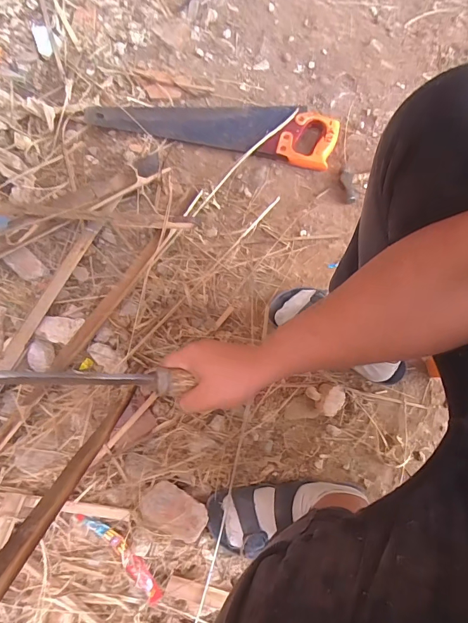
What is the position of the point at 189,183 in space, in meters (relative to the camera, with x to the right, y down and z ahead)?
(-0.086, -0.256, 0.815)

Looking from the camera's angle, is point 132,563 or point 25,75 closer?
point 132,563

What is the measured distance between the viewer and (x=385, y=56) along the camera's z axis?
2.973ft

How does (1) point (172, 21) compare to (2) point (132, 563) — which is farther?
(1) point (172, 21)

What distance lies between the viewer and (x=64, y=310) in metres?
0.728

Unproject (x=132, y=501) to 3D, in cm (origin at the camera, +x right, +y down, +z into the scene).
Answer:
(-16.2, 31.5, 60.8)

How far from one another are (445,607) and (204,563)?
45.1 centimetres

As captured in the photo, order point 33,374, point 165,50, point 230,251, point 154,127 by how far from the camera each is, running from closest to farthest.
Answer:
point 33,374 → point 230,251 → point 154,127 → point 165,50

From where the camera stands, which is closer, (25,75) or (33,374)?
(33,374)

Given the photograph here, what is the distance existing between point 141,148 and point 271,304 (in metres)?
0.440

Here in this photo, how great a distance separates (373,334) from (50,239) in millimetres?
672

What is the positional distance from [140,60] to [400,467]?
1036mm

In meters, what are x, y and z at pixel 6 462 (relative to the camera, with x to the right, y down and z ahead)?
(-0.371, 0.257, 0.642)

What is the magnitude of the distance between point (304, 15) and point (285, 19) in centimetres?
4.7

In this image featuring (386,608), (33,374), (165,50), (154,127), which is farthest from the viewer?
(165,50)

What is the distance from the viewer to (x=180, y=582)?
55.4 centimetres

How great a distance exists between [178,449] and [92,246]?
42.0cm

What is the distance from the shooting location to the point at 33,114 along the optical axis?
901 millimetres

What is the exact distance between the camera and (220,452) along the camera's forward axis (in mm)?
625

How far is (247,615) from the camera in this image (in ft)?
0.816

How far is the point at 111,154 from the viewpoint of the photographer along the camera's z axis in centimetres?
85.8

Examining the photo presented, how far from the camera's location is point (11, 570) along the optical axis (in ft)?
0.834

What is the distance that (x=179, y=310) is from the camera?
2.355 feet
